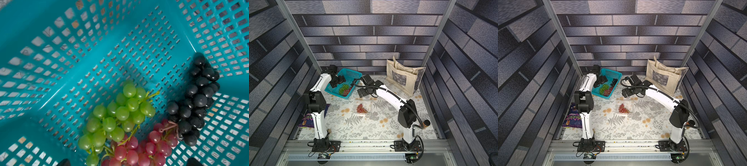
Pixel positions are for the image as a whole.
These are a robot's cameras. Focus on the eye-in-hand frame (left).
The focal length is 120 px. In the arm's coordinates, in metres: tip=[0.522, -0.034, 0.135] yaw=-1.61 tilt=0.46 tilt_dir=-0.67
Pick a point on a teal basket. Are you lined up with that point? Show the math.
Teal basket: at (10, 26)
Where the gripper would land: (112, 130)
Offset right in the image ≈ -0.072 m
Offset up in the image ≈ 0.091 m
Image right, in the arm's axes = (cos(yaw), sin(yaw)) = (cos(-1.61), sin(-1.61)) = (-0.039, -0.999)
Image up, in the arm's axes = (-sin(yaw), cos(yaw)) = (0.999, -0.039)
Move = offset right · image right + offset up · image up = -0.072 · (-0.039, -0.999) + 0.091 · (0.999, -0.039) = (0.094, 0.068) m
Goal = tip + move = (0.522, -0.034) + (0.094, 0.068) = (0.616, 0.034) m
Distance to move = √(0.094² + 0.068²) = 0.116 m
Lined up (within 0.02 m)? 0.116 ≥ 0.02, so no
